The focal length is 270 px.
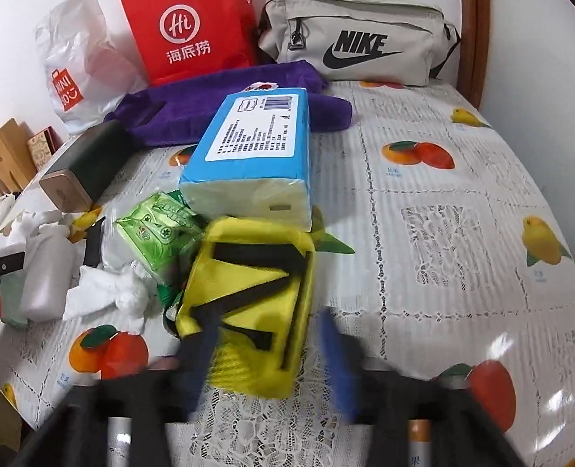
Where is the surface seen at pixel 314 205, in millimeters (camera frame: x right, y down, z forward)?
(23, -23, 221)

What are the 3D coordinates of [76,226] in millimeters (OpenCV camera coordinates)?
(-251, -12, 248)

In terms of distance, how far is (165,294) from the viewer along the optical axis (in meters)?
0.168

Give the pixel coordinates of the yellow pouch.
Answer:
(256, 283)

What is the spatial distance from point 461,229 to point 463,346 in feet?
0.322

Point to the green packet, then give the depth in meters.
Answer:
(160, 231), 0.175 meters

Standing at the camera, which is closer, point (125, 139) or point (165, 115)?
point (125, 139)

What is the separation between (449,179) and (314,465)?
0.261m

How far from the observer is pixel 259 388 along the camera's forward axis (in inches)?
4.39

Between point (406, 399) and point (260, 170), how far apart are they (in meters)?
0.148

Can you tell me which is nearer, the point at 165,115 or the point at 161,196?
the point at 161,196

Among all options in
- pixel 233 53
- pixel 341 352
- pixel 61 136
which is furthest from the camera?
pixel 61 136

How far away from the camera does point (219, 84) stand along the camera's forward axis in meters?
0.433

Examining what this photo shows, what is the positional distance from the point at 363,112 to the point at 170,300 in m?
0.323

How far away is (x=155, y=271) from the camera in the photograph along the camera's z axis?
0.165 meters

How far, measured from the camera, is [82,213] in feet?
0.865

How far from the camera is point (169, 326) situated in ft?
0.520

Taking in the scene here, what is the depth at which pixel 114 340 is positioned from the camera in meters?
0.155

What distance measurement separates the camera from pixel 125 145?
0.310 meters

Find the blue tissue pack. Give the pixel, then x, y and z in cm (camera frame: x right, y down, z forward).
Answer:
[256,139], at (-2.3, -7.0, 19.1)
